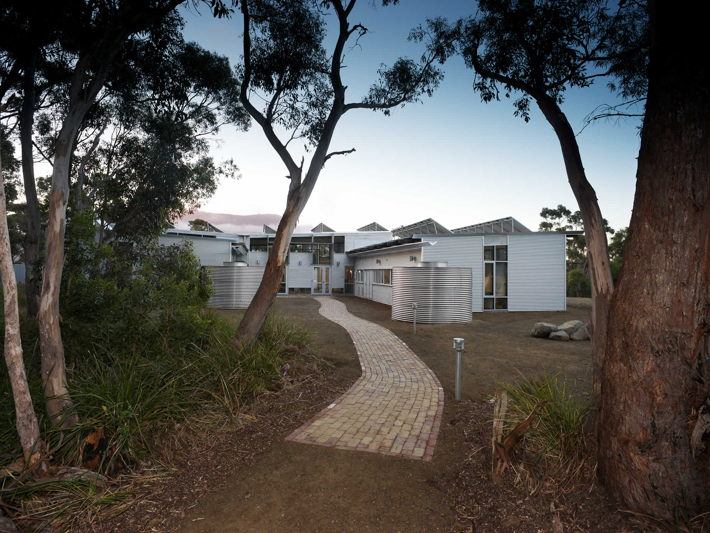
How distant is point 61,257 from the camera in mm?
3756

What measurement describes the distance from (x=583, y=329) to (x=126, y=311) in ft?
36.8

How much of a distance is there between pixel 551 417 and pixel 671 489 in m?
0.98

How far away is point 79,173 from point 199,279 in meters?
6.65

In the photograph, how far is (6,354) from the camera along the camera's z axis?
3102 mm

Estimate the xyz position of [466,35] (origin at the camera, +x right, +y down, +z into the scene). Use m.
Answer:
(1.85, -3.82, 6.26)

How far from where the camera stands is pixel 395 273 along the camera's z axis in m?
14.4

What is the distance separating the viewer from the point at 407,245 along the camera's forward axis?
17.4 m

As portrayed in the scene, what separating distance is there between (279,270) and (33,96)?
4979mm

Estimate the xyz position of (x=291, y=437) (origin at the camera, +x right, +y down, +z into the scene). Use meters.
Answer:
(-0.70, 1.90, 4.17)

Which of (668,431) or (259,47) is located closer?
(668,431)

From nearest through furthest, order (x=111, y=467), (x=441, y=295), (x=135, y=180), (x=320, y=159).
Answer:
1. (x=111, y=467)
2. (x=320, y=159)
3. (x=135, y=180)
4. (x=441, y=295)

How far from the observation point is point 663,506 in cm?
259

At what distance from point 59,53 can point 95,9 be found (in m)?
2.50

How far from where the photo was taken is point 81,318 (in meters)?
4.49

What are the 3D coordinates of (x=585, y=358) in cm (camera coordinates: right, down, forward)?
(504, 203, 830)

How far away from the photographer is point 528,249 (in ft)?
58.0

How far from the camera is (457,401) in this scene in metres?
5.49

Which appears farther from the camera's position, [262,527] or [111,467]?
[111,467]

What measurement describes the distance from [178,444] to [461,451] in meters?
2.91

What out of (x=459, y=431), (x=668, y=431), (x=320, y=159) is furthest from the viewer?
(x=320, y=159)

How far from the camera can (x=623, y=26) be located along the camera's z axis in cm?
555

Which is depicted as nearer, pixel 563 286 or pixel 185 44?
pixel 185 44
